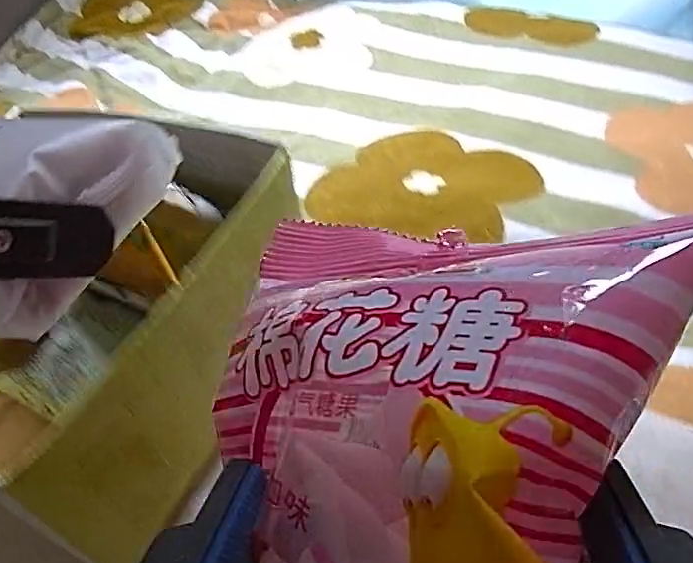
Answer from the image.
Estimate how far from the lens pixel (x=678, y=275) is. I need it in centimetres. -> approximately 9.3 centimetres
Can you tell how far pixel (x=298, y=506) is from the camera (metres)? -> approximately 0.109 metres
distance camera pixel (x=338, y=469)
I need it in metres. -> approximately 0.104 metres
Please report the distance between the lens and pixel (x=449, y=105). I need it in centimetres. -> approximately 87.9 centimetres
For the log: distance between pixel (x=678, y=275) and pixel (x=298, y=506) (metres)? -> approximately 0.080 metres
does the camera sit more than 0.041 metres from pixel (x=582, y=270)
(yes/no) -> yes
